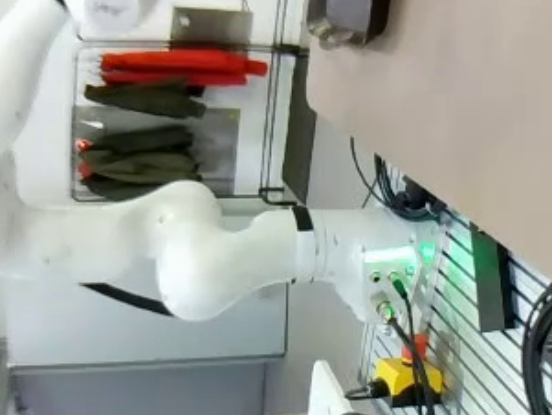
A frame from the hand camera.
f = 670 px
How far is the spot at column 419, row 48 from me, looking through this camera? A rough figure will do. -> 70 centimeters
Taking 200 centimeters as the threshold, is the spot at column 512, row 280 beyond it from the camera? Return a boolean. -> false
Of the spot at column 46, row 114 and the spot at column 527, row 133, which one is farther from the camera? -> the spot at column 46, row 114
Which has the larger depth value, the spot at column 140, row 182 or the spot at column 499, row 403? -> the spot at column 140, row 182
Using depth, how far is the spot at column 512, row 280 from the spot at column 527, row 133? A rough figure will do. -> 32 centimeters
